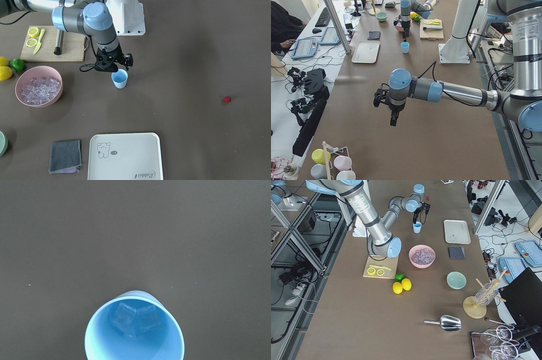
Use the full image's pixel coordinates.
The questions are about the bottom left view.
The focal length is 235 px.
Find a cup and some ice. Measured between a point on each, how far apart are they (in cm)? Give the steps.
Cup: pixel (139, 359), depth ≈ 22.7 cm
Ice: pixel (132, 319), depth ≈ 26.3 cm
Offset in the image plane ≈ 3.1 cm
Depth offset = 26.3 - 22.7 = 3.6 cm
Total distance = √(offset in the image plane² + depth offset²) = √(3.1² + 3.6²) = 4.8 cm
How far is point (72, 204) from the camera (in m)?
0.27
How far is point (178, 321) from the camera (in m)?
0.26
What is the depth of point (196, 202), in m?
0.25
